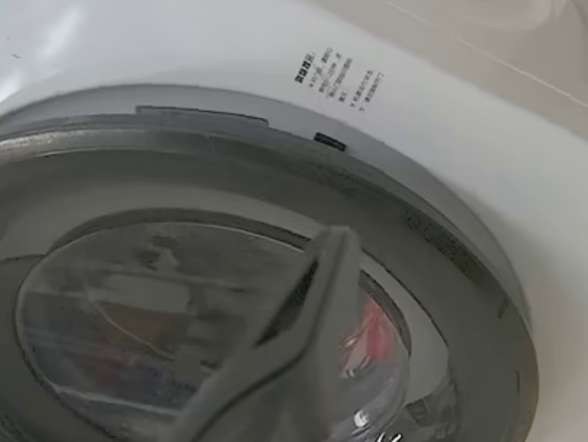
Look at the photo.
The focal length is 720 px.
the spot at (553,402) depth estimate:
57.7 cm
the spot at (519,364) distance to camera:
48.1 cm
range to the spot at (118,310):
60.8 cm
camera depth of the spot at (494,415):
52.9 cm
the spot at (100,310) distance from lens:
60.6 cm
the spot at (494,415) to the spot at (519,364) dist:
6.7 cm
true distance the spot at (100,310) to the spot at (103,276):
4.5 cm
dist the spot at (553,402) to the spot at (118,310):
35.2 cm
